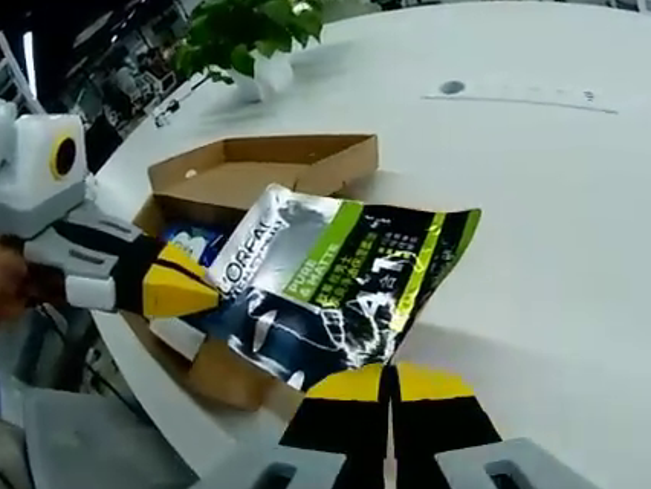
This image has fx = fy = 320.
**Camera-to-pixel <399, 12> range? [millimetres]**
798 millimetres

**Work out whether pixel <309, 161> or pixel <210, 12> is the more distant one.**
Pixel <210, 12>

**Which is the far one, pixel <127, 171> or pixel <515, 42>?**
Pixel <127, 171>

**Is pixel <396, 77> less than 800 millimetres out from the lens?**
Yes

**what depth is pixel <619, 343> at
[millimetres]**
155 millimetres

**Calculate the distance from pixel <619, 343> to pixel <309, 161>. [millimetres]**
398 millimetres

